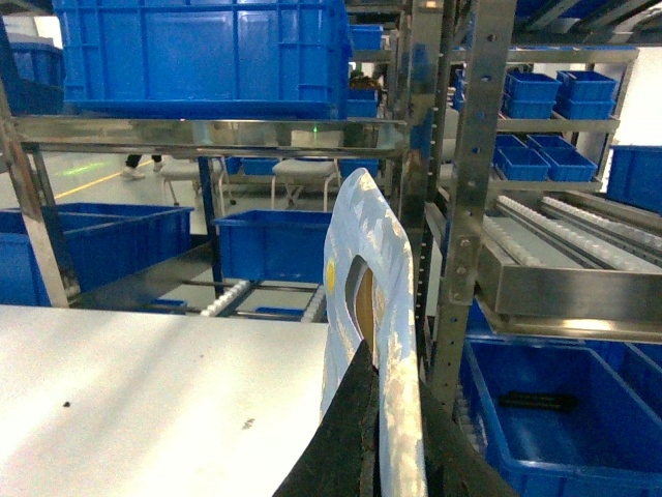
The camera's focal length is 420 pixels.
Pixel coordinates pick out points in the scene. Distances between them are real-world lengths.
- point 84,36 / point 70,401 distance: 51.1cm
- point 546,232 / point 197,29 distance: 80.0cm
- point 472,369 / point 110,72 distance: 94.3cm
- camera-to-point 110,72 distance: 60.0cm
- camera-nearest of point 546,232 and point 84,36: Point 84,36
- more distant: point 70,401 or point 472,369: Point 472,369
